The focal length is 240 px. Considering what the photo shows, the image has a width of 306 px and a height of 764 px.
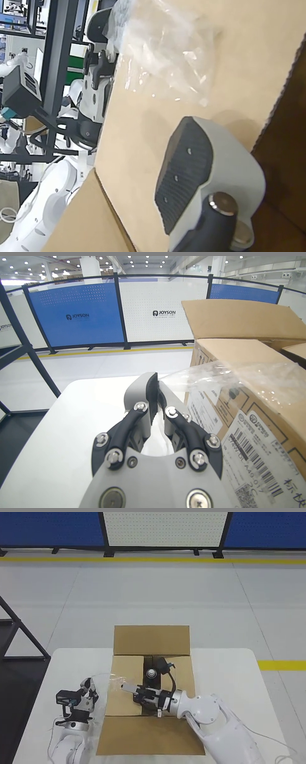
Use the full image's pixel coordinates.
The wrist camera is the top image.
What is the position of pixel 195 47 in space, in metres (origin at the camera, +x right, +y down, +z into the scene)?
(0.020, -0.035, 0.119)

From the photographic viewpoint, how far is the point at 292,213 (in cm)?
23.2

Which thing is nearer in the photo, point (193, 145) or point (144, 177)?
point (193, 145)

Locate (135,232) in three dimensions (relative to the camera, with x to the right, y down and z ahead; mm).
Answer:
(-11, 69, 162)

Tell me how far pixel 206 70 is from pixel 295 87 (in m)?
0.15

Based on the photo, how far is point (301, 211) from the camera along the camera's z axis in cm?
22.7

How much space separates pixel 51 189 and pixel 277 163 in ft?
0.86

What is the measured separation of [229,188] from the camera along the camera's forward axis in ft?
0.28

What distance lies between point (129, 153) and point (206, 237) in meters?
0.10

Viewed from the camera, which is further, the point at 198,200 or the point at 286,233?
the point at 286,233

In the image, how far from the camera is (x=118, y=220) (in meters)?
0.17

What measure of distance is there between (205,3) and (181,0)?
0.02m

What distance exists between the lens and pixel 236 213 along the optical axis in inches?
3.19

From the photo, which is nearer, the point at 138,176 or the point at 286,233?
the point at 138,176

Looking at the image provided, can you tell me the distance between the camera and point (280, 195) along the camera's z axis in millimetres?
240

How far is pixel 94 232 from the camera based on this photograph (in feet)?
0.61

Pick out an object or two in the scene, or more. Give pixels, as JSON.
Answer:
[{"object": "clear plastic bag", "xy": [163, 50]}]

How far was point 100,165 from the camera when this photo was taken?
204 mm
